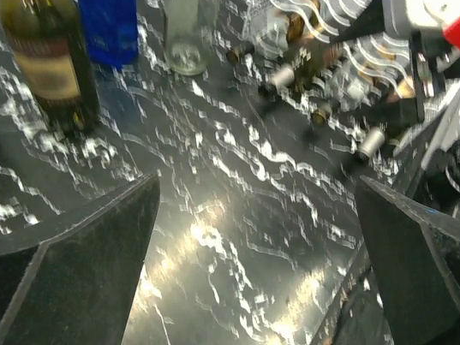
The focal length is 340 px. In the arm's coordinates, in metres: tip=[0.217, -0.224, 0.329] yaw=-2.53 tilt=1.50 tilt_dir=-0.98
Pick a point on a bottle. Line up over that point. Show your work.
Bottle: pixel (39, 19)
Going straight down, the gripper lands at: (191, 307)
Gap right in the picture: about -0.191 m
Gap up in the picture: about 0.212 m
Picture right, in the arm's axes = (cos(yaw), sin(yaw)) = (cos(-2.53), sin(-2.53)) = (-0.819, -0.574)
Picture up, in the arm's axes = (-sin(yaw), cos(yaw)) = (0.574, -0.819)
Move = gap right * picture right + gap up * picture up = -0.191 * (-0.819, -0.574) + 0.212 * (0.574, -0.819) = (0.278, -0.064) m
Goal = tip + move = (0.217, -0.224) + (0.278, -0.064) = (0.495, -0.288) m
Length of the move = sqrt(0.278^2 + (-0.064)^2) = 0.285 m
Lined up before the move (within 0.02 m)? 0.285 >= 0.02, so no
